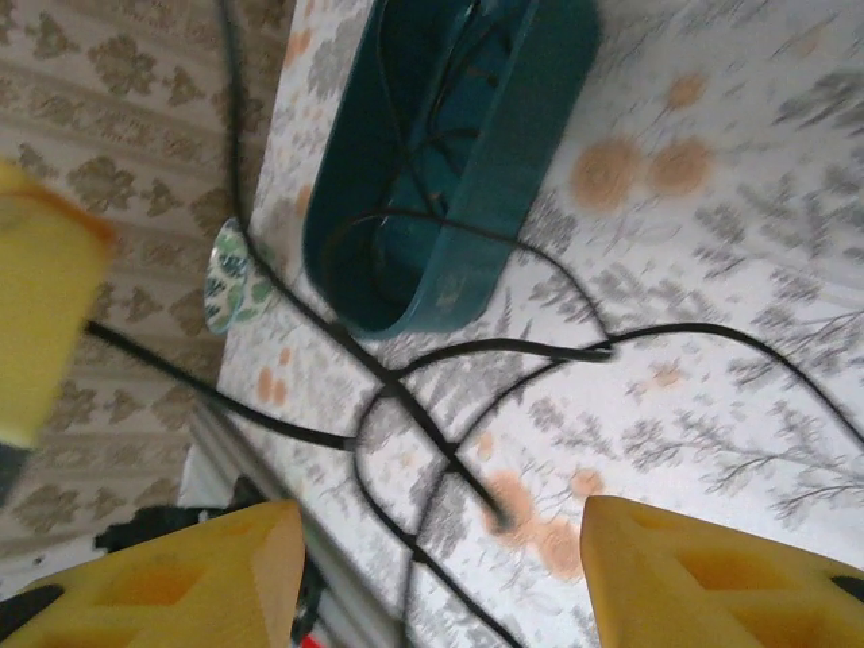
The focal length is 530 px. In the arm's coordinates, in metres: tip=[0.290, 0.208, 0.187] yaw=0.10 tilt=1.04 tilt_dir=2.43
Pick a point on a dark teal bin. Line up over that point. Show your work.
Dark teal bin: pixel (474, 243)
Going straight down, the gripper lands at: (778, 478)
Gap right in the image ≈ -0.114 m
Gap up in the image ≈ 0.123 m
Image right, in the arm's axes = (cos(yaw), sin(yaw)) = (cos(0.10), sin(0.10)) = (0.995, 0.100)
Image up, in the arm's axes = (-sin(yaw), cos(yaw)) = (-0.100, 0.995)
Move = gap right · image right + gap up · image up = -0.114 · (0.995, 0.100) + 0.123 · (-0.100, 0.995) = (-0.126, 0.111) m
Target = tip + move = (0.290, 0.208) + (-0.126, 0.111) = (0.164, 0.319) m
Distance to move = √((-0.126)² + 0.111²) = 0.168 m
Lined up to begin with (within 0.02 m)? 0.168 ≥ 0.02, so no
